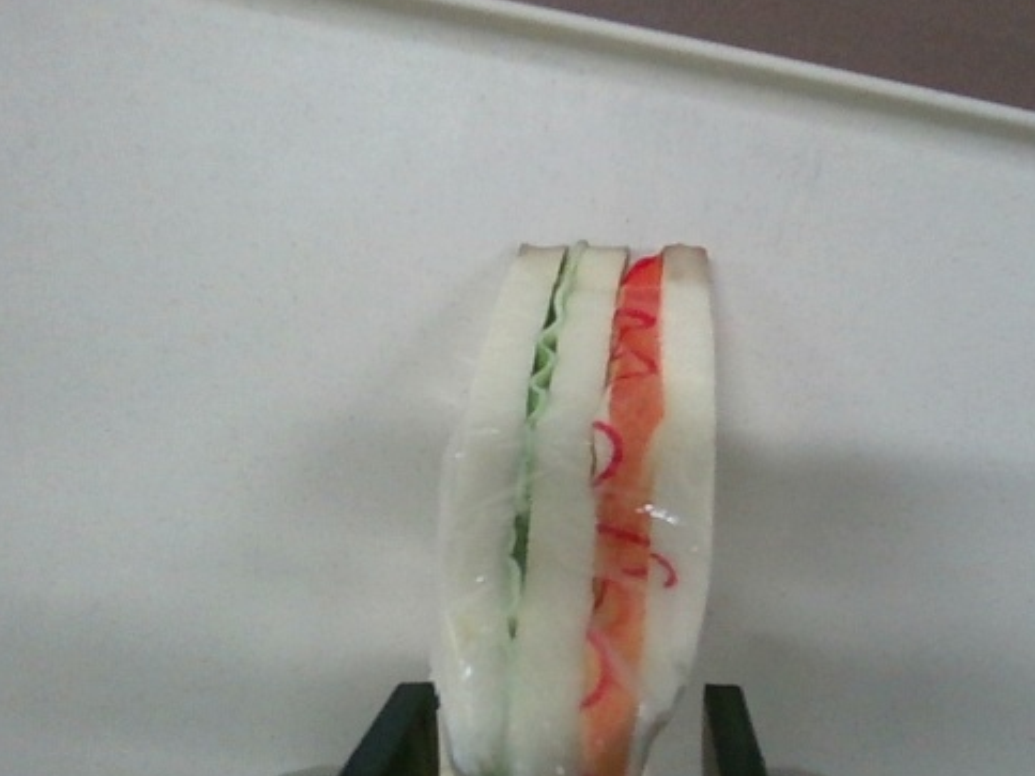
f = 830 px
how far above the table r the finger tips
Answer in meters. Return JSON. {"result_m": 0.057}
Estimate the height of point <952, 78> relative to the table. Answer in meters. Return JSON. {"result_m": 0.000}
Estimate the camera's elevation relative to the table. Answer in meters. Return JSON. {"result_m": 0.208}
